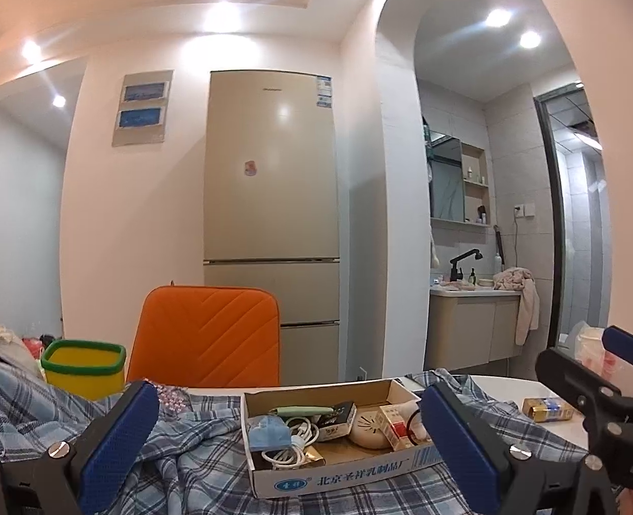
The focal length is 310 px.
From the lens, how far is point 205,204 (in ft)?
3.60

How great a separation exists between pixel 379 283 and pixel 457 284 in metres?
0.64

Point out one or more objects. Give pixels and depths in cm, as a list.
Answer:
- orange chair (208, 335): 60.7 cm

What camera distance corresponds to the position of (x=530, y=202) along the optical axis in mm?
1779

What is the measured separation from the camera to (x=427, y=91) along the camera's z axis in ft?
6.54

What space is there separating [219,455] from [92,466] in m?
0.31

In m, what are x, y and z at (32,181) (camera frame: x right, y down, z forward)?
(-2.829, -0.894, 2.138)

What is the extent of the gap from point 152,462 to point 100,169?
1.72m

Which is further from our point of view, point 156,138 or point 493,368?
point 493,368

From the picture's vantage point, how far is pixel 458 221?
1.95m

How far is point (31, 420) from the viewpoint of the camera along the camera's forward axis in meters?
0.13

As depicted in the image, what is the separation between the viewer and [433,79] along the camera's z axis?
196.6 cm

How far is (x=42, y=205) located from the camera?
2305 mm

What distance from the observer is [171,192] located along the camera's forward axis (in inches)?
59.95

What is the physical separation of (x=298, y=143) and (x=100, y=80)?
144.5 centimetres

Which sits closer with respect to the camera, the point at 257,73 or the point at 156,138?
the point at 257,73

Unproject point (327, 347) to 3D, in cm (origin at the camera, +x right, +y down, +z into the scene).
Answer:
(4.5, 35.4, 120.7)

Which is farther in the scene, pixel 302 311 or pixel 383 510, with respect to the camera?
pixel 302 311
